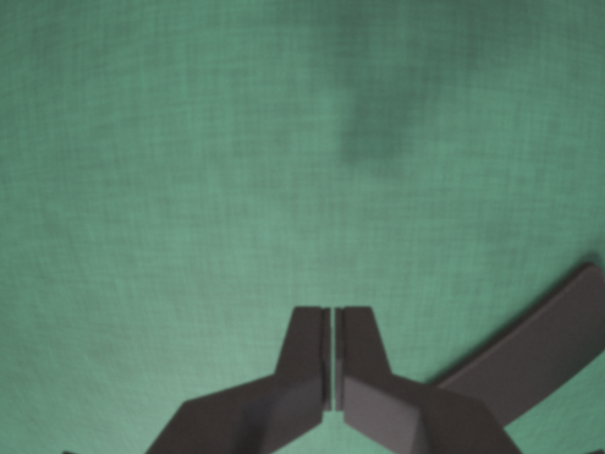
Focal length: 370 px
* **depth of the spot at x=11, y=395 (centimeters):** 21.9
* **Distance (the spot at x=273, y=361, the phone at pixel x=540, y=348) (centimeters):** 14.2
* **farther target (the spot at x=555, y=81, the phone at pixel x=540, y=348):** phone at pixel x=540, y=348
* **the spot at x=581, y=33 observed depth (centimeters):** 11.6
* **Euclidean the spot at x=215, y=143–the spot at x=94, y=75 (centimeters):** 6.8
* **range the spot at x=581, y=33 to the spot at x=11, y=395 (centimeters):** 44.3
* **range the spot at x=148, y=189 to the spot at x=555, y=81 (centimeters):** 18.5
* **depth at the spot at x=94, y=75 (centimeters):** 13.9
